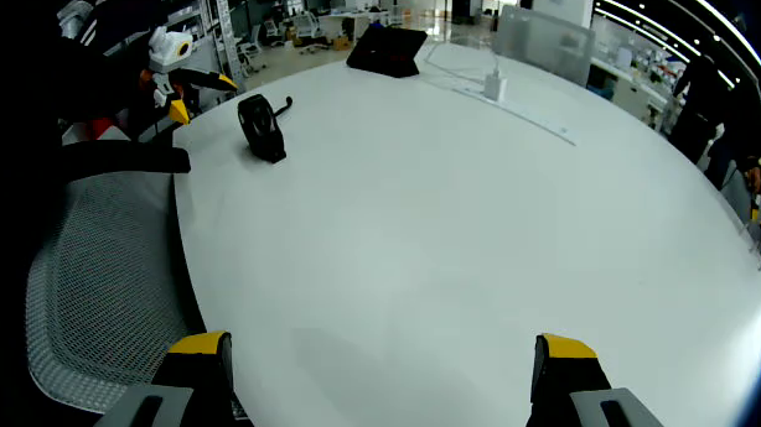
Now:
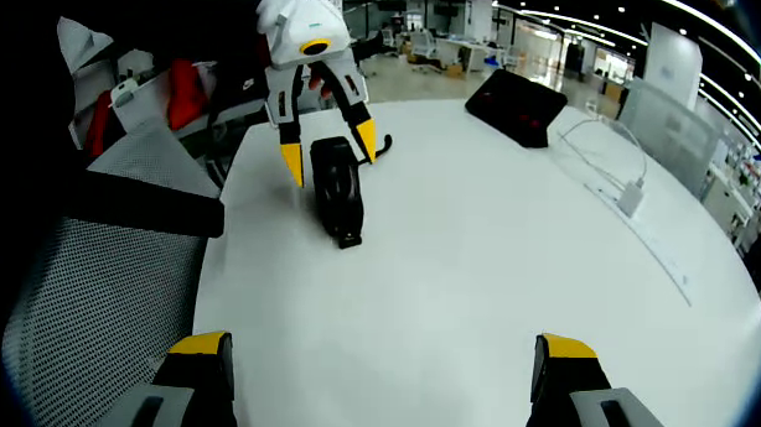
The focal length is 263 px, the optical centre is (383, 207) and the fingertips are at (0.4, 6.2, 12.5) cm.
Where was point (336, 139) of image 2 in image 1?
[254, 96]
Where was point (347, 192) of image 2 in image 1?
[269, 125]
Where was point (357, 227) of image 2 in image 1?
[281, 147]
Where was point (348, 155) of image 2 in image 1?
[265, 102]
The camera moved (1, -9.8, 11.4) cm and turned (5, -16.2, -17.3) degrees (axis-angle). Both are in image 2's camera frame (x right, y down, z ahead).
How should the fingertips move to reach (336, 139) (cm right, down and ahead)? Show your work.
Match in image 1: (254, 96)
Lens distortion: too large to triangulate
Depth ≈ 27.6 cm
Right of the camera ≈ -5.1 cm
Down from the camera ≈ -7.4 cm
From the fingertips = (right, down, depth) − fingertips = (-5.1, -7.4, 27.6) − (0.4, 6.2, 12.5) = (-5.5, -13.6, 15.1) cm
Between the fingers? no
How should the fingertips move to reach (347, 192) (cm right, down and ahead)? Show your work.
Match in image 1: (269, 125)
Lens distortion: too large to triangulate
Depth ≈ 25.5 cm
Right of the camera = (x − centre x) × depth / focal length = (347 − 383) × 25.5 / 263 = -3.5 cm
Down from the camera = (y − centre y) × depth / focal length = (192 − 207) × 25.5 / 263 = -1.5 cm
From the fingertips = (right, down, depth) − fingertips = (-3.5, -1.5, 25.5) − (0.4, 6.2, 12.5) = (-3.9, -7.7, 13.0) cm
Between the fingers? no
